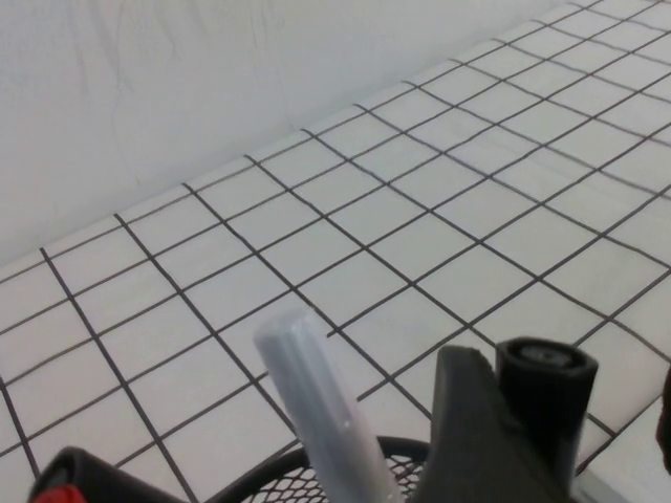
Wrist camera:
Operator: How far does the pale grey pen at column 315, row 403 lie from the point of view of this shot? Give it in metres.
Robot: About 0.126 m.
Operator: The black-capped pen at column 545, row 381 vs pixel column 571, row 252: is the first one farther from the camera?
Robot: No.
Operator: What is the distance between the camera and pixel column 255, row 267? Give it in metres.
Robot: About 0.354 m.
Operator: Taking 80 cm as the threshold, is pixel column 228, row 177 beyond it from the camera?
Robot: No.
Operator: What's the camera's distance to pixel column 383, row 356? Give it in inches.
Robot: About 11.6 in.
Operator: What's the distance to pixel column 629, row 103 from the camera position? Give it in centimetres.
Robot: About 42.9 cm.
